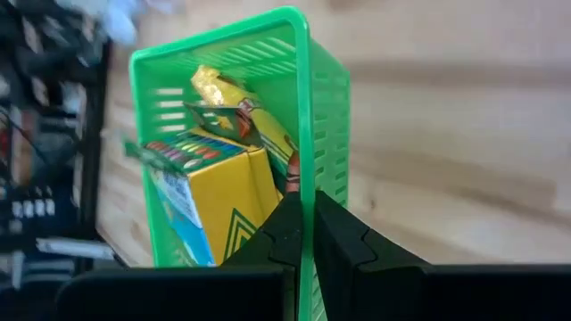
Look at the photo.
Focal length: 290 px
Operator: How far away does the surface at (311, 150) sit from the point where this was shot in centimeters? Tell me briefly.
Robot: The depth of the surface at (311, 150) is 9.7 cm.
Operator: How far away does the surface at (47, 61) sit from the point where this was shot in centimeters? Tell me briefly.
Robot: The depth of the surface at (47, 61) is 40.1 cm.
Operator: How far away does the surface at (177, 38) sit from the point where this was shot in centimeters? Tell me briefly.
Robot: The depth of the surface at (177, 38) is 45.8 cm.
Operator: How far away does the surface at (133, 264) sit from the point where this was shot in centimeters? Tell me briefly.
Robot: The depth of the surface at (133, 264) is 56.6 cm.
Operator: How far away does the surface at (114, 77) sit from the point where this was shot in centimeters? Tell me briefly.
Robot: The depth of the surface at (114, 77) is 61.8 cm.
